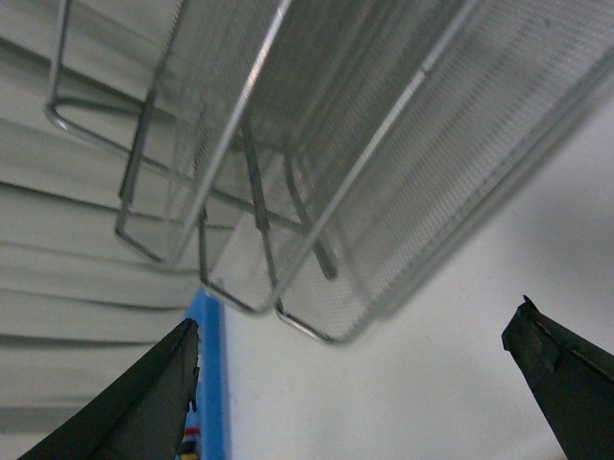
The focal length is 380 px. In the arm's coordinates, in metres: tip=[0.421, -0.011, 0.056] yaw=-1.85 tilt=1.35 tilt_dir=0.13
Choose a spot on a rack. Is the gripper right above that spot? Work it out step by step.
Rack: pixel (310, 110)
Going straight down, the gripper lands at: (613, 385)
Offset right in the image ≈ -0.201 m
Offset up in the image ≈ 0.370 m
Image right, in the arm's axes = (cos(yaw), sin(yaw)) = (cos(-1.85), sin(-1.85)) = (-0.276, -0.961)
Image up, in the arm's axes = (-sin(yaw), cos(yaw)) = (0.961, -0.276)
Move = offset right × image right + offset up × image up = -0.201 × (-0.276, -0.961) + 0.370 × (0.961, -0.276) = (0.411, 0.091) m
Target = tip + move = (0.421, -0.011) + (0.411, 0.091) = (0.832, 0.080) m
Length of the move = √(0.411² + 0.091²) = 0.421 m
Lined up (within 0.02 m)? 0.421 ≥ 0.02, so no
